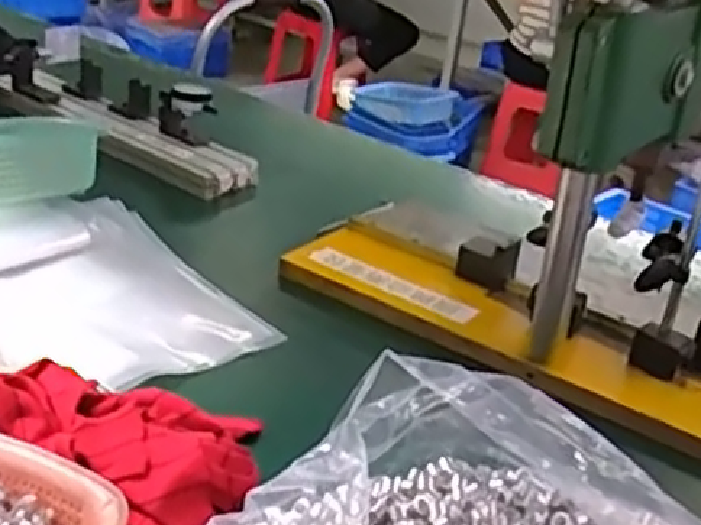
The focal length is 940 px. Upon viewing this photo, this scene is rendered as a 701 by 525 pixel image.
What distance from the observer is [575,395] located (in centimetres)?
81.2

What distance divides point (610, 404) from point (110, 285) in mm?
480

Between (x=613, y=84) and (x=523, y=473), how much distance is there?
0.296 m

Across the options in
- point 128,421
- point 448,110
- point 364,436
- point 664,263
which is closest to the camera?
point 364,436

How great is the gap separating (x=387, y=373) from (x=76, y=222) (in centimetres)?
55.3

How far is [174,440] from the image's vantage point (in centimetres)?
62.4

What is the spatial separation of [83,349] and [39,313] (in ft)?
0.223

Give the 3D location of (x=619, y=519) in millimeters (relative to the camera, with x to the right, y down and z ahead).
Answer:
(164, 157, 572)

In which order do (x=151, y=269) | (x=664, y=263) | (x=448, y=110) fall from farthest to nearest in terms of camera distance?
(x=448, y=110) → (x=151, y=269) → (x=664, y=263)

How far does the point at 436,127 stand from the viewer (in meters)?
2.859

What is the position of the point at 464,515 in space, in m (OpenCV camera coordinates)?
(0.069, 0.153, 0.564)

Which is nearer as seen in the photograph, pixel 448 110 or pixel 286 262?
pixel 286 262

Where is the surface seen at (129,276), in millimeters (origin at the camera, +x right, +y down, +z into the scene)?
(-221, 14, 929)

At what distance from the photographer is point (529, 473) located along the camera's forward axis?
59.7 cm

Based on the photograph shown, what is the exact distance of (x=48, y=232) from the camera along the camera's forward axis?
37.49 inches

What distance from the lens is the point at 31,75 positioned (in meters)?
1.312

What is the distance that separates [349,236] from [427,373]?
1.674 ft

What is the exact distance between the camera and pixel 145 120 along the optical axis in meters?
1.297

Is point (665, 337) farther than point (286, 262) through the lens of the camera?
No

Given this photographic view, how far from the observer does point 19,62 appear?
4.271 feet

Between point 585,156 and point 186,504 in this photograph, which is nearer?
point 186,504

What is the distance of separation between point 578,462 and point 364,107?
2.477 meters

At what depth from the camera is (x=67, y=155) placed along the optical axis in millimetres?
1012
